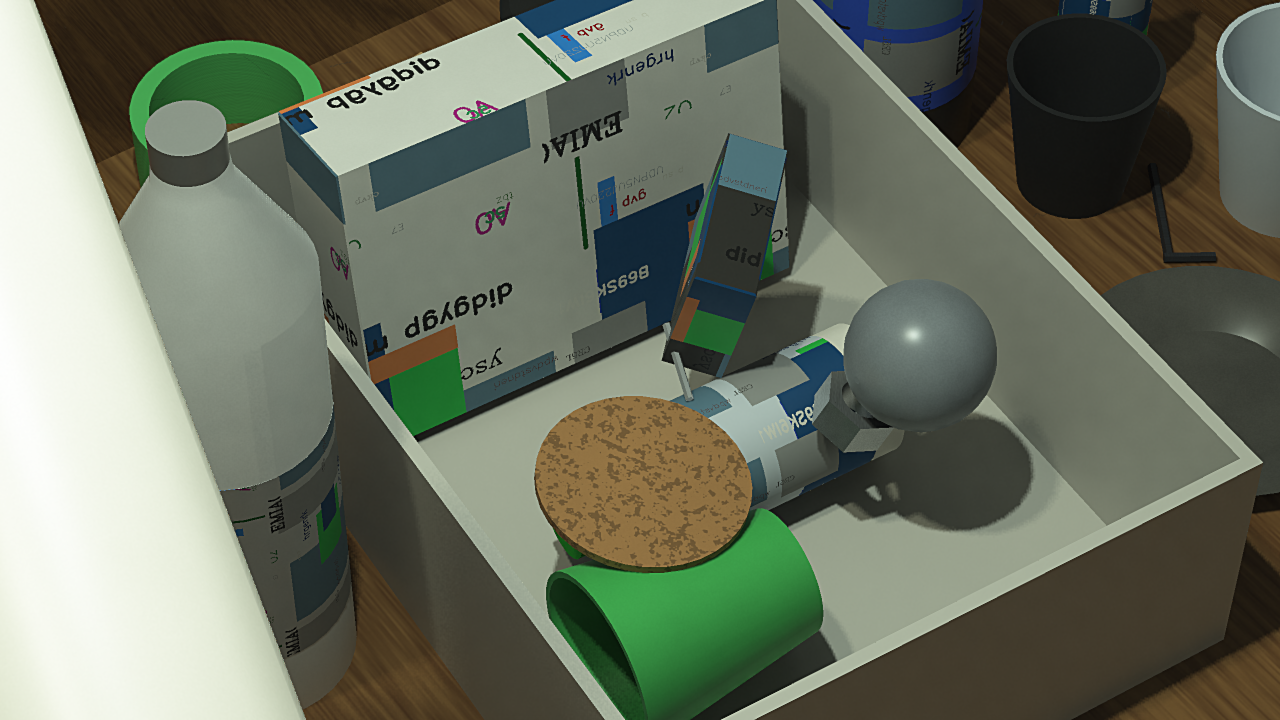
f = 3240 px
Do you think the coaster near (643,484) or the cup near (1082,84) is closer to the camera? coaster
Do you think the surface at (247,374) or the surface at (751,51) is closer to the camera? surface at (247,374)
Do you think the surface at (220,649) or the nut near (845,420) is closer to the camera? surface at (220,649)
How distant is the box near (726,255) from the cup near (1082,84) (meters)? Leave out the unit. 0.29
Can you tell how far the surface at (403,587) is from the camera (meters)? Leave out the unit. 1.43
